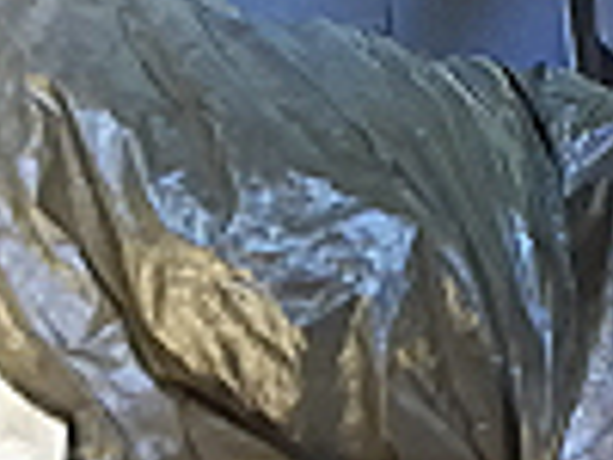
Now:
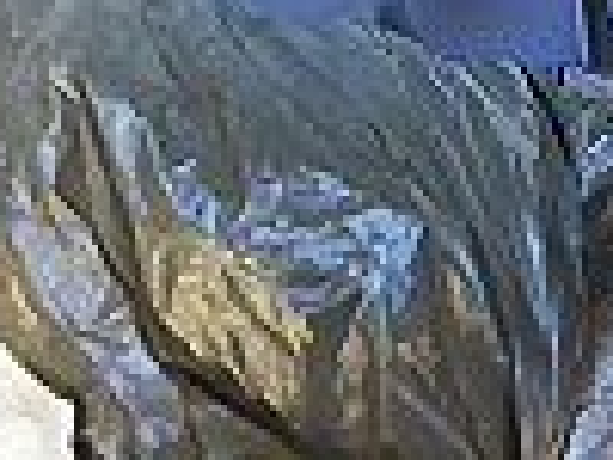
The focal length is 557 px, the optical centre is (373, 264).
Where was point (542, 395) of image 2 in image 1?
[537, 393]
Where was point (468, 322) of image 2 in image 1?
[463, 323]
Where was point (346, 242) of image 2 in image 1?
[340, 248]
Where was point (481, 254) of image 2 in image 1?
[475, 256]
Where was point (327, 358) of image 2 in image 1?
[326, 366]
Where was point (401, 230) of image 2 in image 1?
[395, 234]
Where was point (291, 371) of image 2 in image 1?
[287, 381]
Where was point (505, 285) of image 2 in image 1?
[499, 285]
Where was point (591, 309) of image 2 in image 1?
[581, 305]
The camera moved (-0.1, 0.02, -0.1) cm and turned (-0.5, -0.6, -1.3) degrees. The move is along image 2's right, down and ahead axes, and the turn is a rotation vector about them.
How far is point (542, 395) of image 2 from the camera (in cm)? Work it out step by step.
Same point in image 1: (537, 393)
Lens distortion: small
Without the rotation = (537, 393) rotated by (0.5, 0.6, 1.3) degrees = (540, 392)
Parallax in y = 392 - 395 = -3 px, too small to triangulate
Estimated depth ~ 11.0 cm
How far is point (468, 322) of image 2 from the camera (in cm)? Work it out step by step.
Same point in image 1: (463, 323)
Lens distortion: small
Without the rotation = (463, 323) rotated by (0.5, 0.6, 1.3) degrees = (468, 320)
Parallax in y = 320 - 322 = -2 px, too small to triangulate
Estimated depth ~ 11.2 cm
